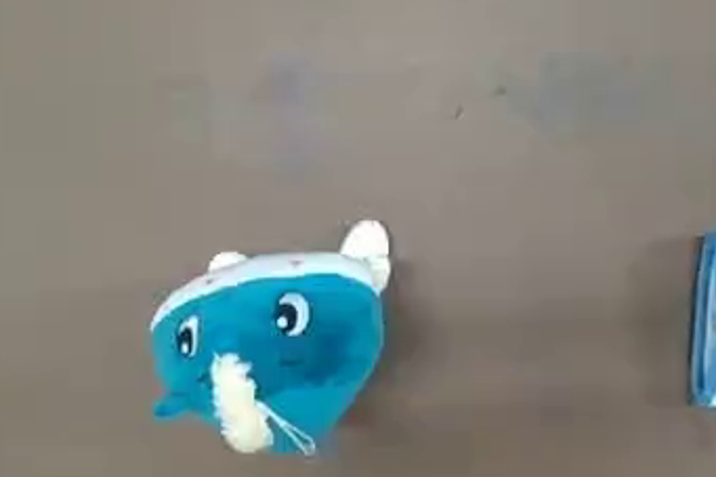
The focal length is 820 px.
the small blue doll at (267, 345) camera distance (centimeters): 43.8
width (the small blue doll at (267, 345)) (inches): 5.4
